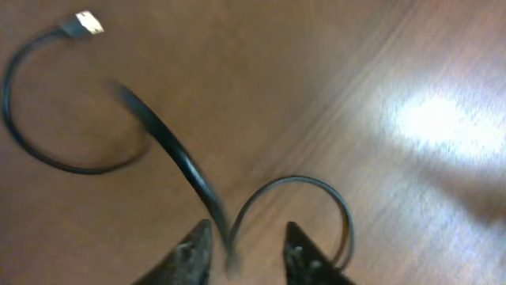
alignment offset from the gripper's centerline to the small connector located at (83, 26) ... Left: 0.168 m, then up: 0.065 m.
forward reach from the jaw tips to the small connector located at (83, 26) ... 0.206 m.
